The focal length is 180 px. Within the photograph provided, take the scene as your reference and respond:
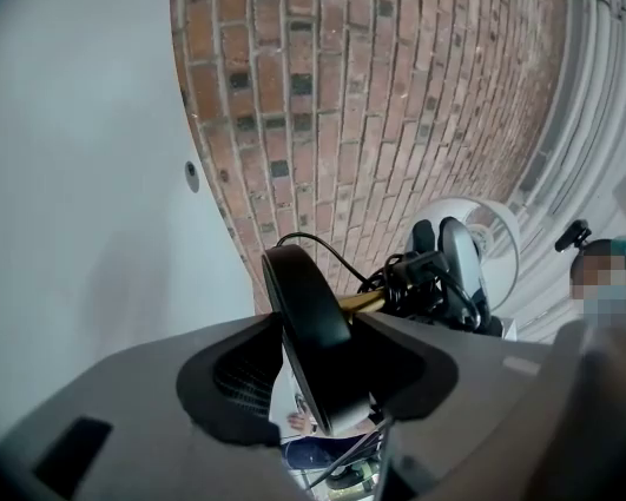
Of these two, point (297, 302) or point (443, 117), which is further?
point (443, 117)

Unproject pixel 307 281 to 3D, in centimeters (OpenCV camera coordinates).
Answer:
(-0.3, 1.8, 10.4)

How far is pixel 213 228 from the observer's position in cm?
37.9

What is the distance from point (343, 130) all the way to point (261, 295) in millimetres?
736

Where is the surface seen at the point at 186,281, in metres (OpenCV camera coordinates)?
(-0.191, 0.051, 0.241)

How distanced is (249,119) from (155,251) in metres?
0.288

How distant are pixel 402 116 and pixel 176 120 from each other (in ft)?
1.628

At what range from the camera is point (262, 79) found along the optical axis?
0.759 feet

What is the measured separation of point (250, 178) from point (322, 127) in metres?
0.202

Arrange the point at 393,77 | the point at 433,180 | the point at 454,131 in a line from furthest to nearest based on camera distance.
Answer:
the point at 433,180 → the point at 454,131 → the point at 393,77

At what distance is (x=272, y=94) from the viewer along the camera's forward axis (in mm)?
258

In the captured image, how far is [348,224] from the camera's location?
600 mm

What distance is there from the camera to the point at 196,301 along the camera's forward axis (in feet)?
0.851

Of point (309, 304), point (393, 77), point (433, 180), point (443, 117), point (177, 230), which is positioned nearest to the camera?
point (309, 304)

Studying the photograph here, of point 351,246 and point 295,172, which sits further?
point 351,246

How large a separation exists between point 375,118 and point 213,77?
355 mm

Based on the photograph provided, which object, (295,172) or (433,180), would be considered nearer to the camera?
(295,172)

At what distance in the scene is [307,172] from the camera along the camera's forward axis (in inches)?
16.17

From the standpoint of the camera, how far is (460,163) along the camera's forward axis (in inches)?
20.11

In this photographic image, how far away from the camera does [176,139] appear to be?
0.217 m

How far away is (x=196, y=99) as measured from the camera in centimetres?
22.3

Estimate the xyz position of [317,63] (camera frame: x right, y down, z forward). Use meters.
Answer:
(0.006, -0.349, 0.227)

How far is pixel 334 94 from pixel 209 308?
1.592ft
